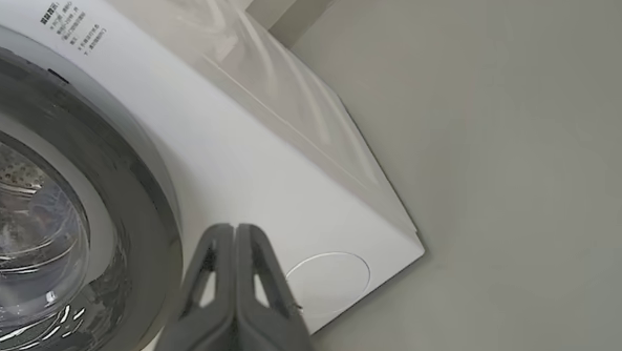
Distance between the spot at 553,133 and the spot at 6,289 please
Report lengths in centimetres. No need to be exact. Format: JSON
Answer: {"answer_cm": 59}
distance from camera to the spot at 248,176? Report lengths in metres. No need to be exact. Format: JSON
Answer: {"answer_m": 0.47}
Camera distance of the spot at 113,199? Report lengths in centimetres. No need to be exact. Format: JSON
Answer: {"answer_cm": 42}
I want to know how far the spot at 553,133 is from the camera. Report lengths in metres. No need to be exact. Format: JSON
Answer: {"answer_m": 0.57}
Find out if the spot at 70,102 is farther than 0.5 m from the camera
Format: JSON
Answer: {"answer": false}
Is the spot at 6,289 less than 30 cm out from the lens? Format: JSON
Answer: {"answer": false}
